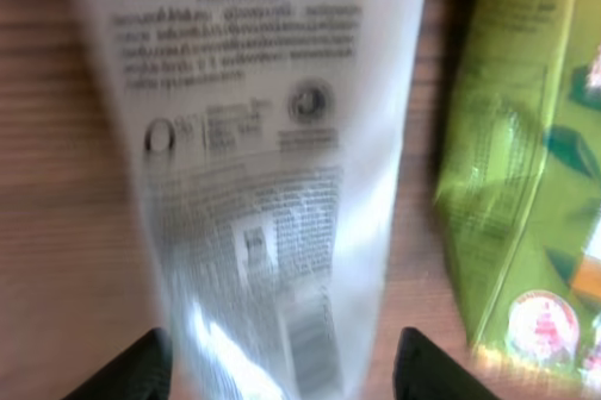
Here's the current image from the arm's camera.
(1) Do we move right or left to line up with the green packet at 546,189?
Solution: I'd say right.
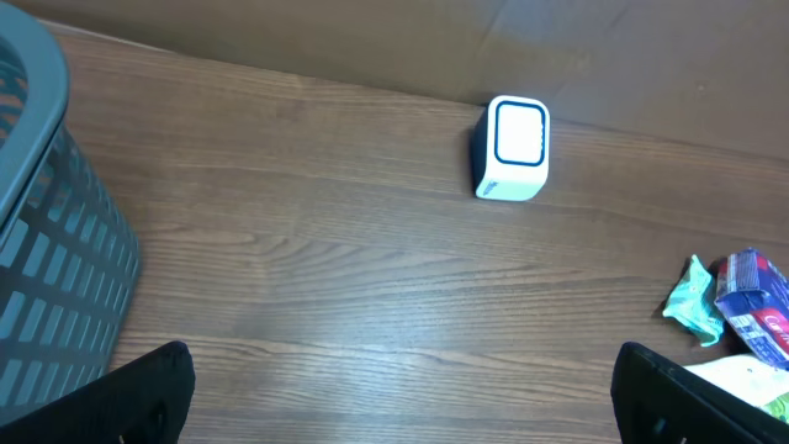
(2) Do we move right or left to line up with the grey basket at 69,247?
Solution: I'd say left.
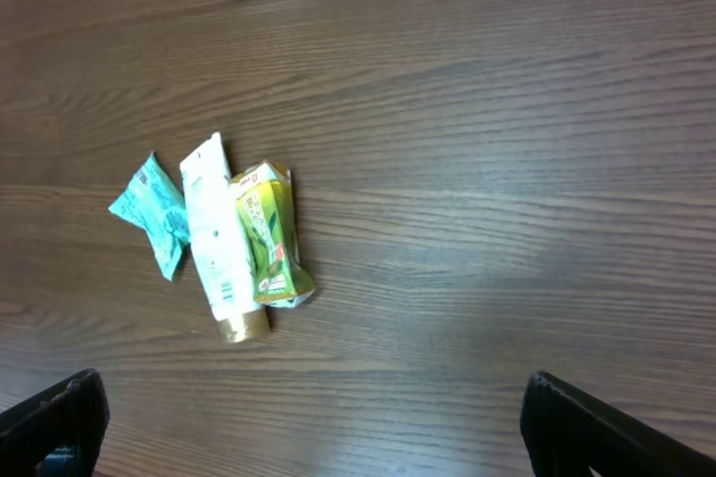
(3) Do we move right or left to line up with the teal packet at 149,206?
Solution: I'd say left.
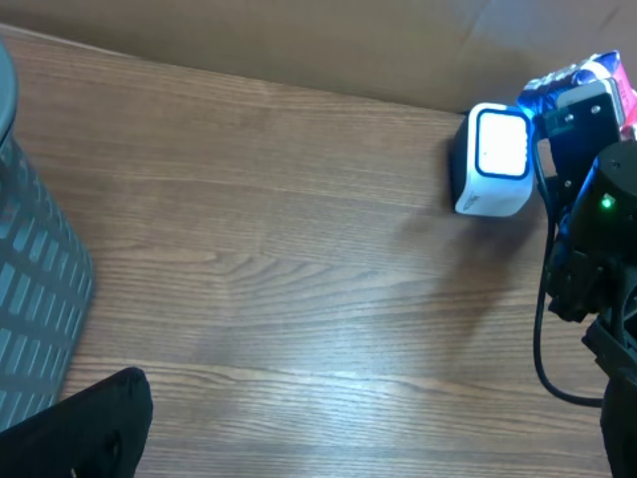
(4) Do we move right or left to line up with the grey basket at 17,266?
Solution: I'd say left.
